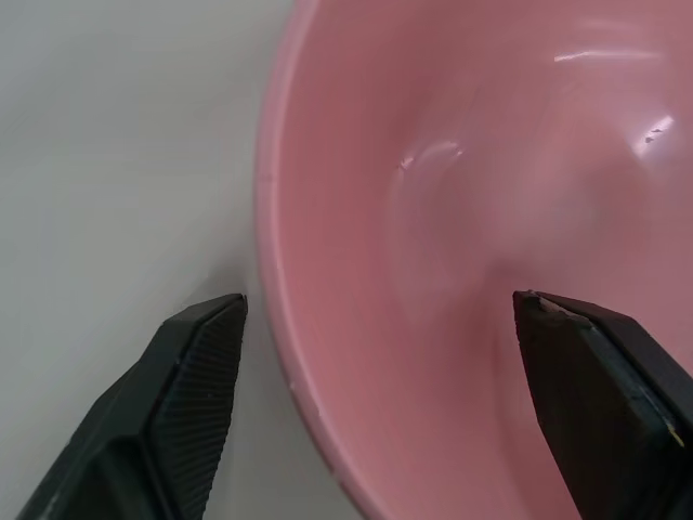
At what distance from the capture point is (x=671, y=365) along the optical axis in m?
0.06

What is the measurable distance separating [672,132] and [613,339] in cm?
7.8

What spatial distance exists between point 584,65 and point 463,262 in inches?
2.48

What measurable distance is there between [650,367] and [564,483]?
0.105ft

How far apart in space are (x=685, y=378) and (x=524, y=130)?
0.07m

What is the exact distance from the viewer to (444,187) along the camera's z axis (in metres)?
0.11

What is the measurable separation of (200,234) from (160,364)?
5.0 cm

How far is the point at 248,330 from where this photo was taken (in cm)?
11.0

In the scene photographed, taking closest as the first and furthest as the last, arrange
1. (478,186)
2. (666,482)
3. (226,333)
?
(666,482)
(226,333)
(478,186)

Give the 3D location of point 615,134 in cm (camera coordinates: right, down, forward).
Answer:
(7.6, -3.4, 11.7)

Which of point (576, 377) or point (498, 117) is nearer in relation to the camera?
point (576, 377)

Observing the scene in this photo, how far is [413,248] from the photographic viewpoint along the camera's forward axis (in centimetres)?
10.3

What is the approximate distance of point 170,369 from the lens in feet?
0.21

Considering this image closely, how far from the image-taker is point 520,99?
0.364ft

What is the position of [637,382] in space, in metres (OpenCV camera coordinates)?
(0.044, 0.018, 0.062)

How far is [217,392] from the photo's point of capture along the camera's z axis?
80mm

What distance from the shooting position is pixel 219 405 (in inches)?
3.17

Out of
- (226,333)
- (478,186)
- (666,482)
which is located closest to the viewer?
(666,482)

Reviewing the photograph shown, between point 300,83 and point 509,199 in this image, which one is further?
point 509,199

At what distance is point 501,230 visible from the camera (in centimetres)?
11.2

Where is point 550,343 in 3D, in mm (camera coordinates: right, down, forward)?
(41, 16, 82)

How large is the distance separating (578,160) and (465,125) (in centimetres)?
3.7
